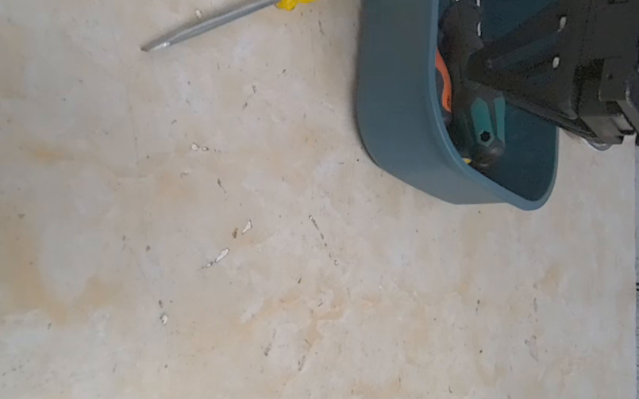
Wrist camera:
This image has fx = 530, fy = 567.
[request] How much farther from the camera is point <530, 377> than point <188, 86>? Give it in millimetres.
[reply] 236 millimetres.
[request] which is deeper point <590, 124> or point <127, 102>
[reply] Point <590, 124>.
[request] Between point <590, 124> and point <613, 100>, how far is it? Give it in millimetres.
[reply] 36 millimetres.
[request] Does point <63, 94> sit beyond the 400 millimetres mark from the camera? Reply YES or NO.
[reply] NO.
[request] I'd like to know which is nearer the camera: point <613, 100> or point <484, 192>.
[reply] Point <613, 100>.
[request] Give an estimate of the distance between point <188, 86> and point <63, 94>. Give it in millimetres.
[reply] 63 millimetres.
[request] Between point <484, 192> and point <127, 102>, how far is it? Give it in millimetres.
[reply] 215 millimetres.
